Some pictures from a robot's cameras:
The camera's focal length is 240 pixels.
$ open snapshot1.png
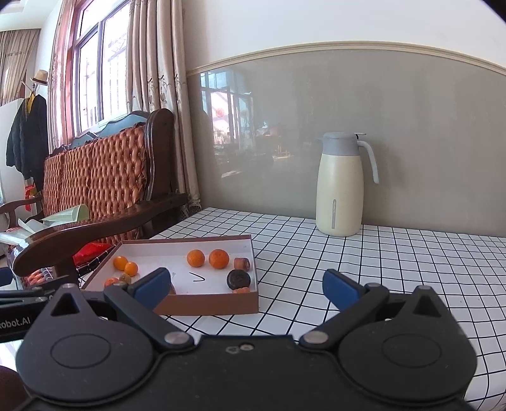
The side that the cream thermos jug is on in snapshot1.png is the right.
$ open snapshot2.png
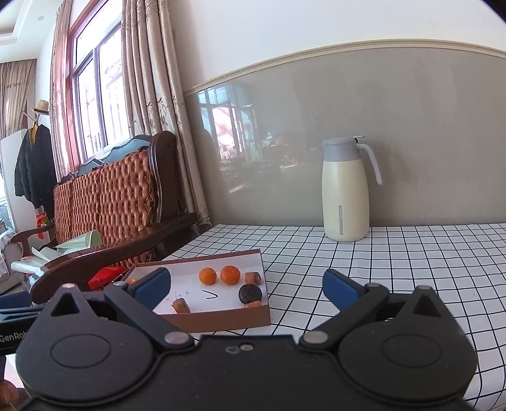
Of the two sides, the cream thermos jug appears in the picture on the right.
